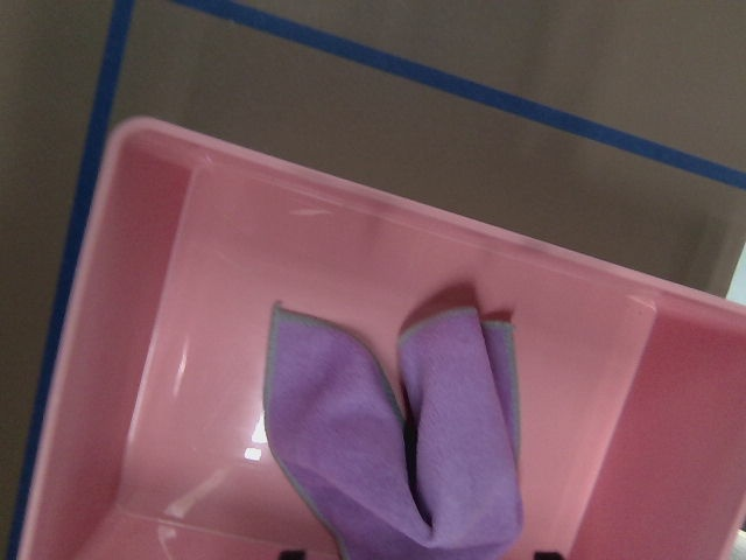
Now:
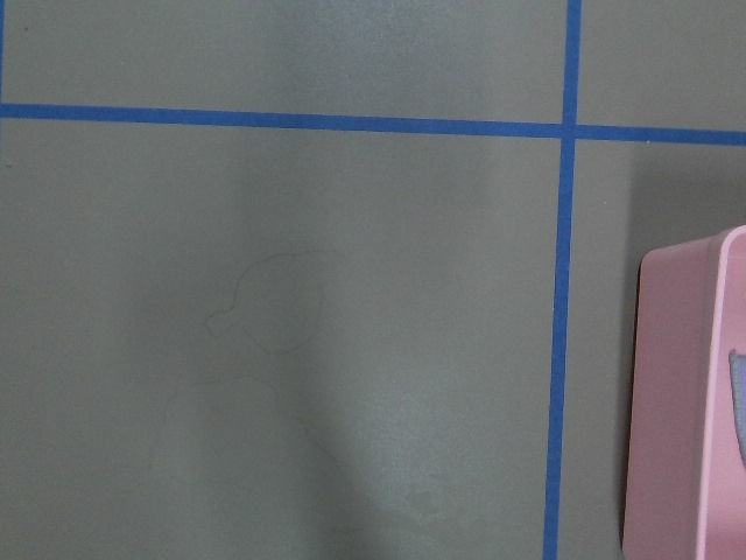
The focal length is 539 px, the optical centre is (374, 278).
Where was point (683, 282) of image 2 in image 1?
[143, 193]
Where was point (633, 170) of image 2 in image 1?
[206, 57]
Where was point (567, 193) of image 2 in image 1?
[115, 62]
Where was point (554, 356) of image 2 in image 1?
[64, 261]
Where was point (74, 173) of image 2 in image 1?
out of view
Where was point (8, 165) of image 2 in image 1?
out of view
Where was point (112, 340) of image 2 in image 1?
out of view
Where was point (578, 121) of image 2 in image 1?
out of view
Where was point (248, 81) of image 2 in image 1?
out of view
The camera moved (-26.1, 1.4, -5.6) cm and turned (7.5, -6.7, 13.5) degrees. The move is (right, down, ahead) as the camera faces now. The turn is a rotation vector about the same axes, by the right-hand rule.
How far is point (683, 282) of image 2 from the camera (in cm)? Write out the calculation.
Same point in image 1: (143, 193)
Lens distortion: small
With the camera's turn undone = (143, 193) rotated by (-7.5, 6.7, -13.5) degrees = (210, 312)
Parallax in x = 210 - 683 = -473 px
Pixels from centre = 210 - 374 = -164 px
Depth = (focal length × move right - pixels from centre × move ahead) / parallax = (539 × (-26.1) - (-164) × (-5.6)) / (-473) = (-14067.9 - 918.4) / (-473) = -14986.3 / (-473) = 31.7 cm
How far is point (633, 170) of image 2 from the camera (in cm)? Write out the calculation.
Same point in image 1: (206, 57)
Lens distortion: small
With the camera's turn undone = (206, 57) rotated by (-7.5, 6.7, -13.5) degrees = (242, 175)
Parallax in x = 242 - 633 = -391 px
Pixels from centre = 242 - 374 = -132 px
Depth = (focal length × move right - pixels from centre × move ahead) / parallax = (539 × (-26.1) - (-132) × (-5.6)) / (-391) = (-14067.9 - 739.2) / (-391) = -14807.1 / (-391) = 37.9 cm
